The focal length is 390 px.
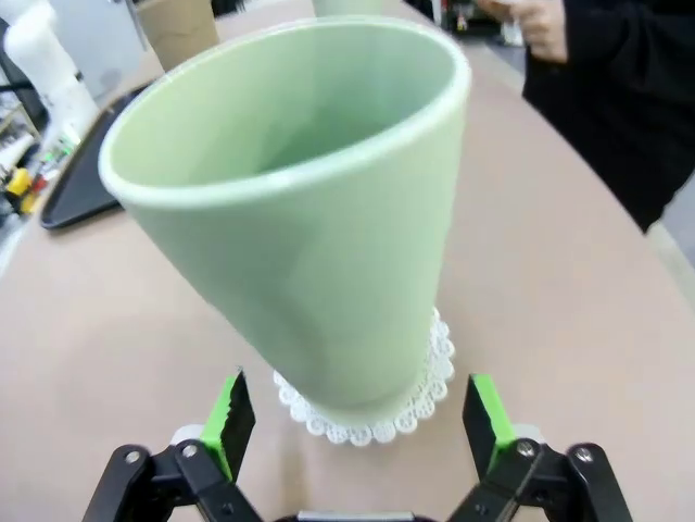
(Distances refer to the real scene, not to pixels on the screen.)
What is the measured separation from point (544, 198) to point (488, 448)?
8.46 inches

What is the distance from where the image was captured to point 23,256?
1.109ft

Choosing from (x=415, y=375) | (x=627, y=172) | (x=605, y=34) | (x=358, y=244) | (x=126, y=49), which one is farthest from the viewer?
(x=126, y=49)

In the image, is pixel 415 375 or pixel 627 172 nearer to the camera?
pixel 415 375

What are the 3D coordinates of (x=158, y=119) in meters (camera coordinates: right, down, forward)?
(-0.054, -0.044, 0.098)

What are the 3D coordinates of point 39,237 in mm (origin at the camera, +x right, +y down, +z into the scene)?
(-353, -42, 351)

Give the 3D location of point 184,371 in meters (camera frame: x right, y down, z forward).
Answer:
(-0.100, 0.059, 0.222)

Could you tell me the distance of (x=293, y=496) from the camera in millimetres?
169

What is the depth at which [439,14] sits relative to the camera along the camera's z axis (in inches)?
94.51

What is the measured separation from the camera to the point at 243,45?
10.8cm

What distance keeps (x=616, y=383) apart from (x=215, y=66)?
0.759ft

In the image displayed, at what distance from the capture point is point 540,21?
0.34m

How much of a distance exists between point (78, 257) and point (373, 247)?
0.35 meters

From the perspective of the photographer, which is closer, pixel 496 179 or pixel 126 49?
pixel 496 179

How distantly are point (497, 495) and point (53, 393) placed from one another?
0.973 feet

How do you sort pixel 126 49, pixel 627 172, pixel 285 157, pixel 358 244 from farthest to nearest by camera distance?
pixel 126 49, pixel 627 172, pixel 285 157, pixel 358 244

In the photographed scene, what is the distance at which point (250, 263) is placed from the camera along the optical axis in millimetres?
70

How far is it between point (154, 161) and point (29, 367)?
27.7 cm

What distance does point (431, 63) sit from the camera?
8.9cm

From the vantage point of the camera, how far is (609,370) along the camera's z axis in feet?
0.58

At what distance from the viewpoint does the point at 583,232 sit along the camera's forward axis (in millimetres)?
234

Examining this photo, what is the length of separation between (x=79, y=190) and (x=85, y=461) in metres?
0.33
